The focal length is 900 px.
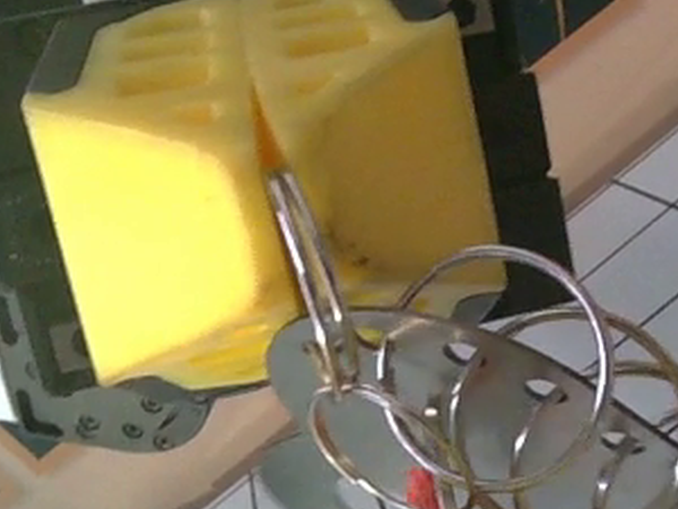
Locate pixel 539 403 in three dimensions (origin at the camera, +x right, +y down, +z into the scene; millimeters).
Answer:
(22, 16, 95)

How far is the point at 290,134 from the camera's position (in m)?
0.083

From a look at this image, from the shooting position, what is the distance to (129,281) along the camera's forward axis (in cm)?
9.6

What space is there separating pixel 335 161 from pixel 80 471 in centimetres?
78.8

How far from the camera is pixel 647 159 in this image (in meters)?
0.742

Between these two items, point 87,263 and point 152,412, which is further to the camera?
point 152,412

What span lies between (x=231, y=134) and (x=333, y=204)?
0.038 feet

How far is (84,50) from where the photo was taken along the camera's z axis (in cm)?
11.8

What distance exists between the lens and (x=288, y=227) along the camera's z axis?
0.081 metres

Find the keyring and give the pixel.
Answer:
(482, 360)

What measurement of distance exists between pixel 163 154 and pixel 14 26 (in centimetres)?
7.8

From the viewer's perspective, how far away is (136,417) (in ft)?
0.867

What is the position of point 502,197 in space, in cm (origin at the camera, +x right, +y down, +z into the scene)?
(3.0, -1.0, 16.1)

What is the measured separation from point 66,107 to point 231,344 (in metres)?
0.031

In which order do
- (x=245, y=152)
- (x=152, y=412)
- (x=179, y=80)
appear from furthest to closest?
(x=152, y=412) → (x=179, y=80) → (x=245, y=152)

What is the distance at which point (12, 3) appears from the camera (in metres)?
0.224

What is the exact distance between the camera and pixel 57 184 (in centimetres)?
10.0

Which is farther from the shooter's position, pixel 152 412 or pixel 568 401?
pixel 152 412
